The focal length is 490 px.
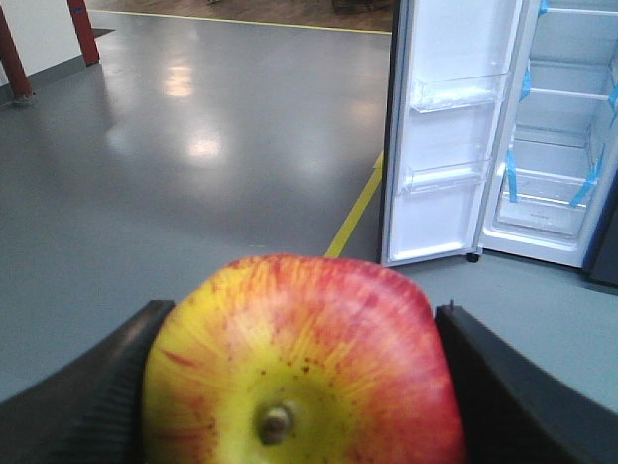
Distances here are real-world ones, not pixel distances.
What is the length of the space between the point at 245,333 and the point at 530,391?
0.050 meters

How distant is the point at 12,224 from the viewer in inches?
86.16

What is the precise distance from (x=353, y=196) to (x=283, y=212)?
34.4cm

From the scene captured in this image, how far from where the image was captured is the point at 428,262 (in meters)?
1.873

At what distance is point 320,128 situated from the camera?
2.871 meters

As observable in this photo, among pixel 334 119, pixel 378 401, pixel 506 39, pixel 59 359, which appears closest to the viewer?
pixel 378 401

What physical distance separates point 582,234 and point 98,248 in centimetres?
183.8

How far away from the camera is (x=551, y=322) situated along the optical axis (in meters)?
1.618

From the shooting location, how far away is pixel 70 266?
1.933m

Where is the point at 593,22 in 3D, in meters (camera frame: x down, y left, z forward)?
(-0.741, -1.006, 1.720)

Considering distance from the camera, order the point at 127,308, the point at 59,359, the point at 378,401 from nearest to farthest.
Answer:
the point at 378,401
the point at 59,359
the point at 127,308

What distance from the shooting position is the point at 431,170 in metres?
1.556

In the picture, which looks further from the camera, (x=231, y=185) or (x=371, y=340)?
(x=231, y=185)

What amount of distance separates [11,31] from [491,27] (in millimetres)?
3130

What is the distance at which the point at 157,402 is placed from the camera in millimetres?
94

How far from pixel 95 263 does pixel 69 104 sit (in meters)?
1.834

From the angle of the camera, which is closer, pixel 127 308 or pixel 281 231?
pixel 127 308

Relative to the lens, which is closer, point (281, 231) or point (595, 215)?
point (595, 215)

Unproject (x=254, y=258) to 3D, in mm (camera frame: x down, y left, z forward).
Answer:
(6, 13, 113)

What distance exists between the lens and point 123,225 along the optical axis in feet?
7.048

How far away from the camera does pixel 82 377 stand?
8.4 centimetres

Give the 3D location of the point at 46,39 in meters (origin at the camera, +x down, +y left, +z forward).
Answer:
(-1.361, 1.854, 3.438)

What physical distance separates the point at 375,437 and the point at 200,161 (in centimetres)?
260.9
